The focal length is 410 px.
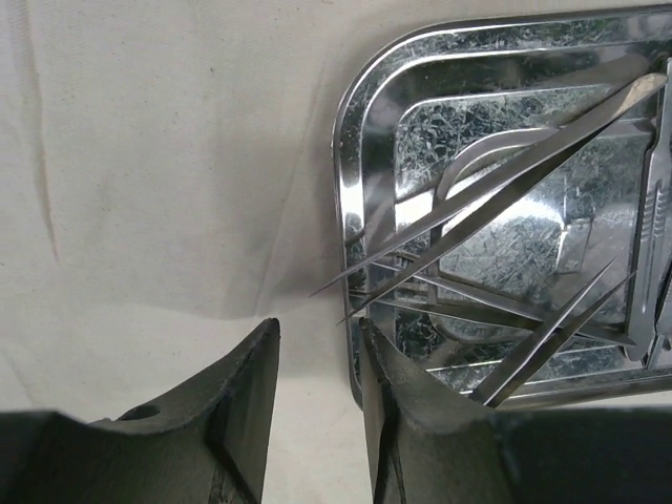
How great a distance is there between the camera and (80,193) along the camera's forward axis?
136 millimetres

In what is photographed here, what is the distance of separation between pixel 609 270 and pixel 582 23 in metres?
0.099

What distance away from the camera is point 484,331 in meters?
0.181

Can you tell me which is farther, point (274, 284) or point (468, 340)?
point (468, 340)

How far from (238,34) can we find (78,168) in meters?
0.068

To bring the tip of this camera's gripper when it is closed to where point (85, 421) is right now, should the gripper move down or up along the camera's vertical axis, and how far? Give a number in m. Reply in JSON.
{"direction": "down", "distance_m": 0.052}

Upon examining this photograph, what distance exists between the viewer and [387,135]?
13.6 cm

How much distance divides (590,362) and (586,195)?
0.300ft

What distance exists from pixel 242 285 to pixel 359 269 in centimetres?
4.6

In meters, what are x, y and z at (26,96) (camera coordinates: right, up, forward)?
(-0.094, 0.047, 0.120)

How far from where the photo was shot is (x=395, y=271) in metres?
0.162

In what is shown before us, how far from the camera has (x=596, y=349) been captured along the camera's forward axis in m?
0.194

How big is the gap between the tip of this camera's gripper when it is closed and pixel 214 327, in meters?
0.049

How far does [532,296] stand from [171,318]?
0.151m

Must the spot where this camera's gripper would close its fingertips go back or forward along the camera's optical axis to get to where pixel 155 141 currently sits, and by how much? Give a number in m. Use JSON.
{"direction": "back", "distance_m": 0.018}

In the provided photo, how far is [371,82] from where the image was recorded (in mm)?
127

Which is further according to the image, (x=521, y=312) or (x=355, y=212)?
(x=521, y=312)

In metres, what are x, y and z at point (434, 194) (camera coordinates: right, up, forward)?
(0.033, 0.022, 0.148)

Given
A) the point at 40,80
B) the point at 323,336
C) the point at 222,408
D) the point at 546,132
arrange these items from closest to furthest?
the point at 222,408
the point at 40,80
the point at 546,132
the point at 323,336

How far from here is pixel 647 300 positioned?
181 mm

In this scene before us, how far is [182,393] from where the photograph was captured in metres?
0.082

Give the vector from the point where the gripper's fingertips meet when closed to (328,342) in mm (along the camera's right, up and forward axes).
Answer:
(2, -13, 29)

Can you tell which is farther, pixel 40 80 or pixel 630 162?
pixel 630 162

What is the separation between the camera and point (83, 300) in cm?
15.6

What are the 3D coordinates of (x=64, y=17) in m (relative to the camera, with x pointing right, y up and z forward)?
(-0.077, 0.066, 0.112)

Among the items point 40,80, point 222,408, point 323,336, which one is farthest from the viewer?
point 323,336

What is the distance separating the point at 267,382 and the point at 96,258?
0.085m
